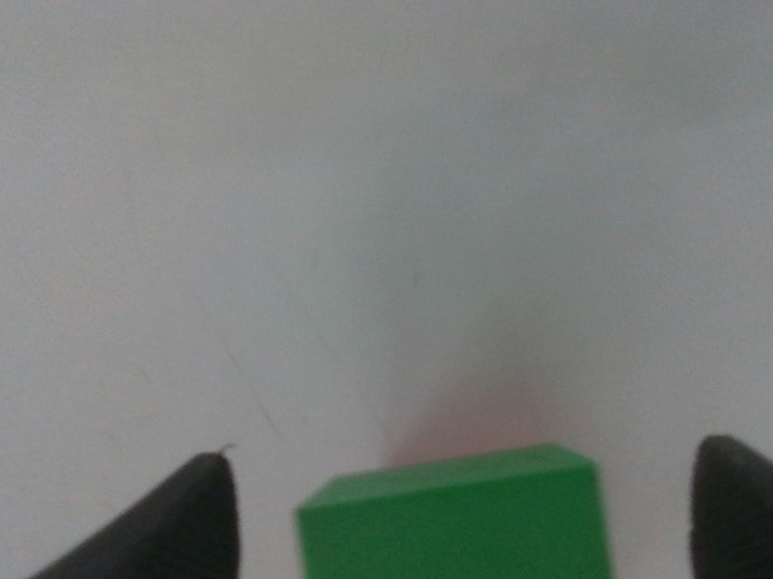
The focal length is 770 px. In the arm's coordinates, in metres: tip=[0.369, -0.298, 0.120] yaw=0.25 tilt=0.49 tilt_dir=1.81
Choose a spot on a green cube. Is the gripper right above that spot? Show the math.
Green cube: at (452, 544)
Spot straight below the gripper: (470, 493)
Gap right in the image ~ -0.004 m
Gap up in the image ~ -0.007 m
Image right, in the arm's axes = (cos(yaw), sin(yaw)) = (cos(0.25), sin(0.25)) = (0.969, 0.247)
Image up, in the arm's axes = (-sin(yaw), cos(yaw)) = (-0.247, 0.969)
Move = gap right * image right + gap up * image up = -0.004 * (0.969, 0.247) + (-0.007) * (-0.247, 0.969) = (-0.002, -0.008) m
New position = tip + move = (0.369, -0.298) + (-0.002, -0.008) = (0.367, -0.306) m
Length of the move = sqrt((-0.002)**2 + (-0.008)**2) = 0.008 m
Lined up (within 0.02 m)? 0.008 < 0.02, so yes
